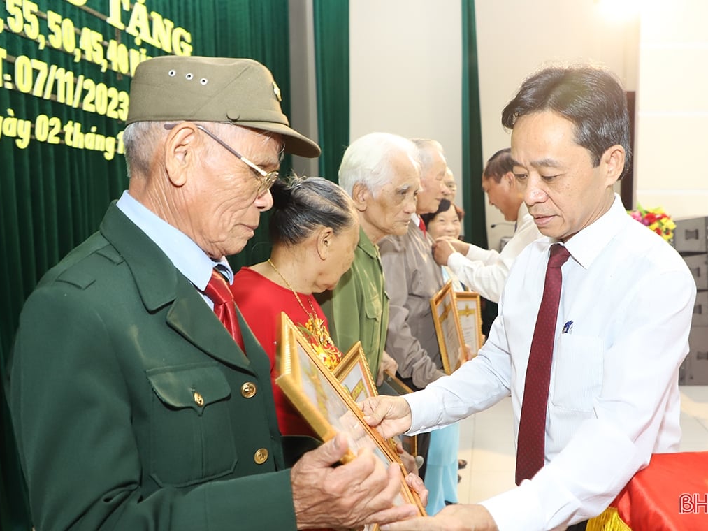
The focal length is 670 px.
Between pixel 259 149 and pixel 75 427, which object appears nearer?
pixel 75 427

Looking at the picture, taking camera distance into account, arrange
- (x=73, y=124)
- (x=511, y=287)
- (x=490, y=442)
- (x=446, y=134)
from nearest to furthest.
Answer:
(x=511, y=287) < (x=73, y=124) < (x=490, y=442) < (x=446, y=134)

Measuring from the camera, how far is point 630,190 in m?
7.25

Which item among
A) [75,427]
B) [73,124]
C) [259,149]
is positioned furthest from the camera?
[73,124]

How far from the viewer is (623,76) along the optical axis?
736 cm

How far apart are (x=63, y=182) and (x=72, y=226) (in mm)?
228

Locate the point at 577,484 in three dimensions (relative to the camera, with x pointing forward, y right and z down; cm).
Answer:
(129, 43, 42)

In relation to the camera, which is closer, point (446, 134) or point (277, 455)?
point (277, 455)

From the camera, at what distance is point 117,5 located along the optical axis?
3.57m

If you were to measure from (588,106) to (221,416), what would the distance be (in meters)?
1.01

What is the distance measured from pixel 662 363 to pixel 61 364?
111cm

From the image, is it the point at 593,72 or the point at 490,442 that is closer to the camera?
the point at 593,72

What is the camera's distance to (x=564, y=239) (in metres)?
1.62

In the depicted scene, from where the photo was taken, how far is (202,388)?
1.09 m

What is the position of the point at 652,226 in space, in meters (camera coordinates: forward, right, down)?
(5.59, 2.48, -0.33)

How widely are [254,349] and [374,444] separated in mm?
316

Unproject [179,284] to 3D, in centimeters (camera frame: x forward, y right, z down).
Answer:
(116, -30, 3)

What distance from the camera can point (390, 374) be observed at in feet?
9.17

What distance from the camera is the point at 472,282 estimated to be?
3524 mm

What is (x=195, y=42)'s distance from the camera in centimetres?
472

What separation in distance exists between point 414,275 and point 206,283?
6.07ft

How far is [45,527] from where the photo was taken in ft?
3.24

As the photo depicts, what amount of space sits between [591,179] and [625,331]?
0.35 metres
